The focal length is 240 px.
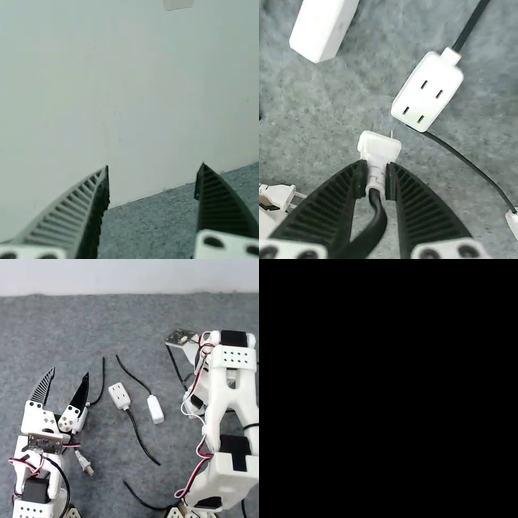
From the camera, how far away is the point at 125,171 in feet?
1.588

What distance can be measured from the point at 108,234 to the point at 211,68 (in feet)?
1.172

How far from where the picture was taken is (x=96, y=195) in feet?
0.340

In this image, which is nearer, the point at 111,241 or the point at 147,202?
the point at 111,241

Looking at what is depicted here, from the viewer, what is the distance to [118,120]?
18.30 inches

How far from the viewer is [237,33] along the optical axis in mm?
461

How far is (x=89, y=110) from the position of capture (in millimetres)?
455

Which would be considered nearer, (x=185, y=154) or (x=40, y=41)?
(x=40, y=41)

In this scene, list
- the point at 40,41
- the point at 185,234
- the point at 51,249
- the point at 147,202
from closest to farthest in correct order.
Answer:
the point at 51,249 → the point at 185,234 → the point at 40,41 → the point at 147,202

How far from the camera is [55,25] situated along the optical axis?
423mm

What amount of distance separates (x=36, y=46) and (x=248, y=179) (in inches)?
17.74

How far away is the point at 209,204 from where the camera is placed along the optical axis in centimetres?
9.9

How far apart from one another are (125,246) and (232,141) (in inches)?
11.69

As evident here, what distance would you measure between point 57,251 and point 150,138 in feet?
1.349

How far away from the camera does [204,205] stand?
0.322 ft

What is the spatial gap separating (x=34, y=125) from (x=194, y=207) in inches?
12.56

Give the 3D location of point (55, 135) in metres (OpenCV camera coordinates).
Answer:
(-0.137, 0.011, 0.456)

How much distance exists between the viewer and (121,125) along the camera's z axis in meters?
0.467

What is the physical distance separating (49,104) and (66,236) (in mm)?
394

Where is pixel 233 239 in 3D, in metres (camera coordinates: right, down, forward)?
(0.033, 0.035, 0.078)

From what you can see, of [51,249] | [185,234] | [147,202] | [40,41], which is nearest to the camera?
[51,249]

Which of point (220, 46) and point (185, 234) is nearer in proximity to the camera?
point (185, 234)

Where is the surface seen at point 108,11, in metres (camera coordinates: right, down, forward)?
(-0.036, -0.207, 0.429)
